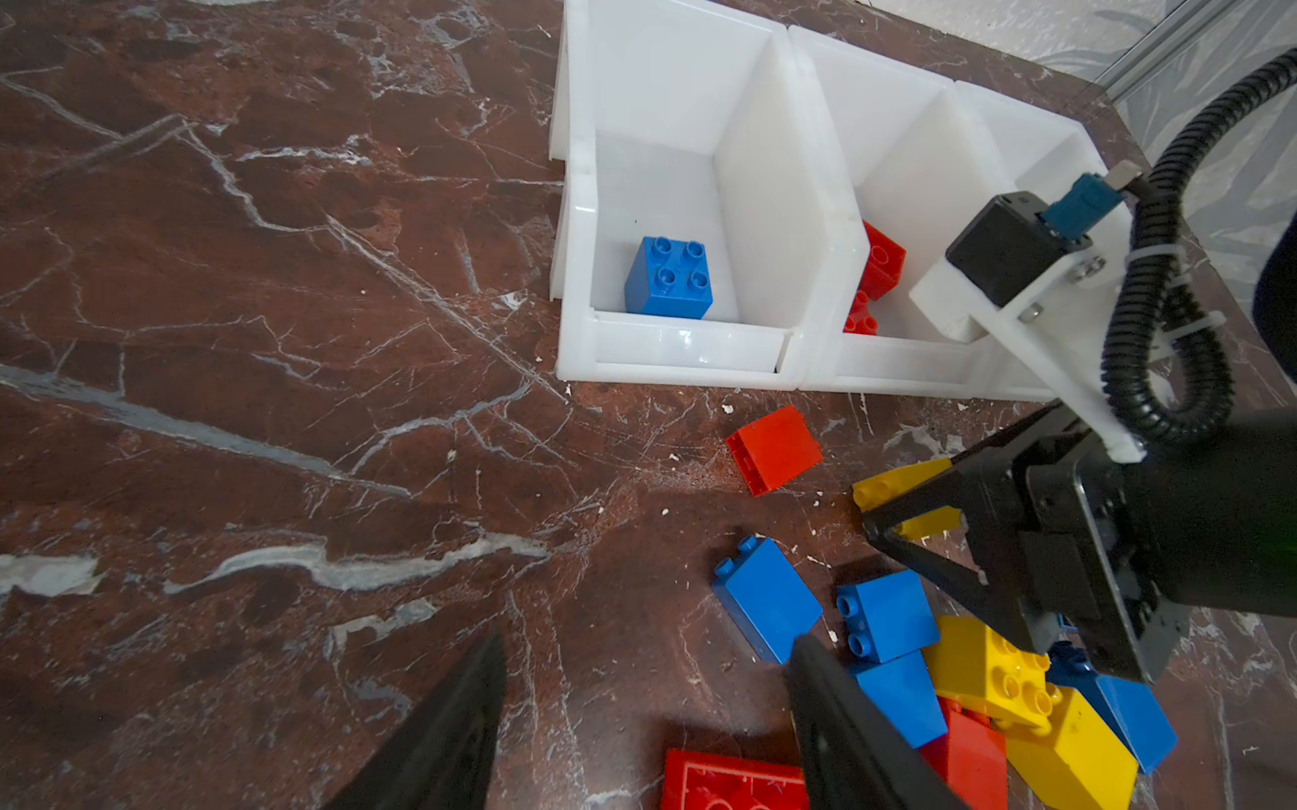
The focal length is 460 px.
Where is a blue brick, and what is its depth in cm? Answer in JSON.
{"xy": [772, 605], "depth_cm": 19.9}
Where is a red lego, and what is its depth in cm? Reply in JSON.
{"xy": [777, 451], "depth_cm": 22.8}
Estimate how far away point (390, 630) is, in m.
0.168
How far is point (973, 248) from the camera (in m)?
0.166
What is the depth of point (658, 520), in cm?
21.3
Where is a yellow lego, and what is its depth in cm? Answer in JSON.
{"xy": [1078, 766], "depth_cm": 19.7}
